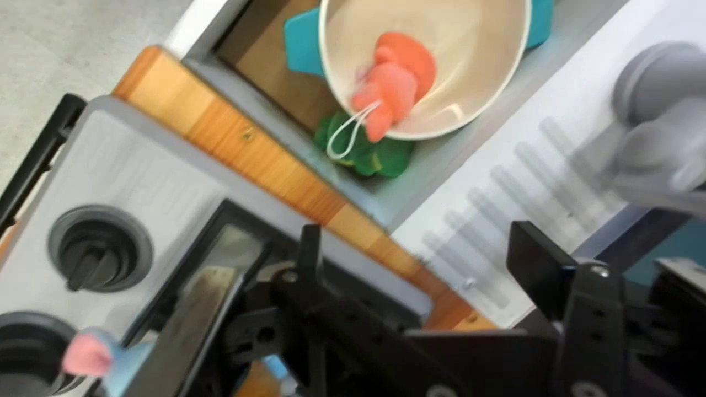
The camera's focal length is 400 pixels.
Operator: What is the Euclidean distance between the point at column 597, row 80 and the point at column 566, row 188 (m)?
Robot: 0.063 meters.
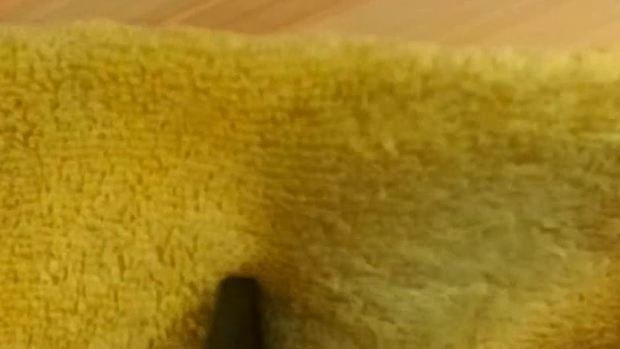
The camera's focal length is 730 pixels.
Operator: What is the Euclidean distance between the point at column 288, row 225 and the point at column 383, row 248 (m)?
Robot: 0.021 meters.
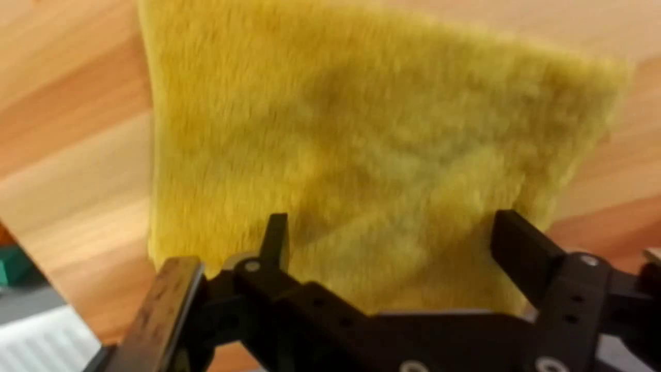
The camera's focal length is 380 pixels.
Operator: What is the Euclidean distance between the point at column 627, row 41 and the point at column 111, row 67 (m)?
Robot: 0.214 meters.
